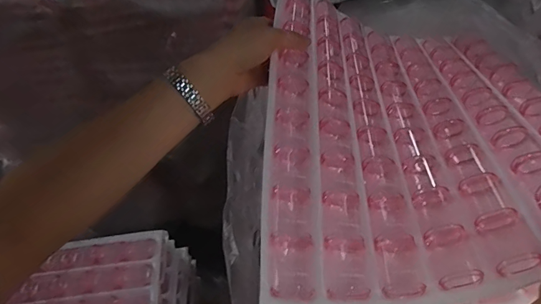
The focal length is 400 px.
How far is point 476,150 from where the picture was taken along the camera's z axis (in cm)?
35.0

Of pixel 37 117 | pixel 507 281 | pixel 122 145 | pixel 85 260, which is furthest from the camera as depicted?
pixel 37 117

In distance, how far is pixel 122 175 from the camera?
1.134 feet

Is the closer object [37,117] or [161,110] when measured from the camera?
[161,110]

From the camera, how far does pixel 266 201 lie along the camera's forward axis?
31.8cm

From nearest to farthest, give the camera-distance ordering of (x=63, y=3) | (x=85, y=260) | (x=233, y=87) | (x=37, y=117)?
(x=233, y=87) < (x=85, y=260) < (x=63, y=3) < (x=37, y=117)

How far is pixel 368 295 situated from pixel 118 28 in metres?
0.687

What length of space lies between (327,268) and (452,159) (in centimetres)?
16.1

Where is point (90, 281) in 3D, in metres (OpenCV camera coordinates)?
(-0.262, 0.191, 0.602)

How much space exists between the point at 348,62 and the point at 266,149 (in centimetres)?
18.0

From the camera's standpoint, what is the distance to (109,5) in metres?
0.699

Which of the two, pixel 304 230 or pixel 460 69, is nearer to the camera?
pixel 304 230

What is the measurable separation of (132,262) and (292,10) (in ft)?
1.416

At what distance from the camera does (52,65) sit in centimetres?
83.9

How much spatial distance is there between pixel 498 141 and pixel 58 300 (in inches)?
23.78

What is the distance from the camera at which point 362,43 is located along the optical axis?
0.505 metres

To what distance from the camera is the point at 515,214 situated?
286mm

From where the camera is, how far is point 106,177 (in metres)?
0.338

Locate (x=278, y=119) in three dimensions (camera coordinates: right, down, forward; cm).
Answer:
(0.9, -3.0, 36.3)

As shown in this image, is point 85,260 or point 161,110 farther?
point 85,260

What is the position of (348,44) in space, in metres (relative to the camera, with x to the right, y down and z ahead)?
(0.099, -0.133, 0.485)

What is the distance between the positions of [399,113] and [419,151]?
60mm

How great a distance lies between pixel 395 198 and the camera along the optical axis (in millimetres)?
338
